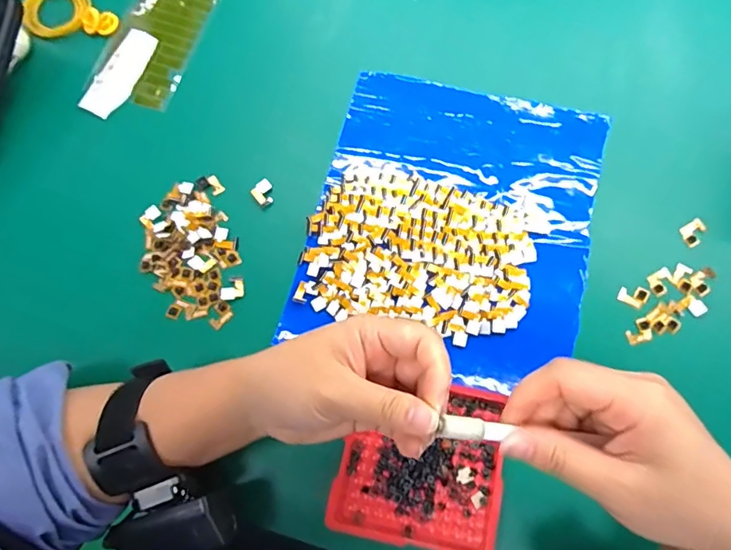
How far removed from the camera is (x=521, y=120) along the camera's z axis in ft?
1.280

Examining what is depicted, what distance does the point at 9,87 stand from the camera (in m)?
0.413

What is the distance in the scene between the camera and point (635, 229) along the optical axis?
1.173 ft

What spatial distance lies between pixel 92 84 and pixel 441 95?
0.279 metres

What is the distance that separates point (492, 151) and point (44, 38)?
37.9 cm

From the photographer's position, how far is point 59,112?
1.364 feet

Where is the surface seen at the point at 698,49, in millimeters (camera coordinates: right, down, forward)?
(258, -175, 396)

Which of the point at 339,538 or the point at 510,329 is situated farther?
the point at 510,329

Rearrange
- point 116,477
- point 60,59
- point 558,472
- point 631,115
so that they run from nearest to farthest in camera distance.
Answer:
point 558,472 < point 116,477 < point 631,115 < point 60,59

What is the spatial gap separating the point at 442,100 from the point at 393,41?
7.8cm

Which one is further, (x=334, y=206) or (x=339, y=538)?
(x=334, y=206)

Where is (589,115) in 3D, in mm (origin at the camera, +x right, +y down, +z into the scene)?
(168, -119, 383)

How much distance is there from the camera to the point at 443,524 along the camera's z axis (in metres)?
0.305

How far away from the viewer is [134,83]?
426 mm

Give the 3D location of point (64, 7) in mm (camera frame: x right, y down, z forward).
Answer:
(-256, -228, 452)

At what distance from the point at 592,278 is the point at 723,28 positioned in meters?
0.238

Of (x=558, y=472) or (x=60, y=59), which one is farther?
(x=60, y=59)

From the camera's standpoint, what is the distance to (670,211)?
359 mm

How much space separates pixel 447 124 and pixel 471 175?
0.047 metres

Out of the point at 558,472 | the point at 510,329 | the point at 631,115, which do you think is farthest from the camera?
the point at 631,115

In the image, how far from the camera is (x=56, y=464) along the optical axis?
26.4cm

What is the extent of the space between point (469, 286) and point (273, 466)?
175mm

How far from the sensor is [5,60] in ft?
1.307
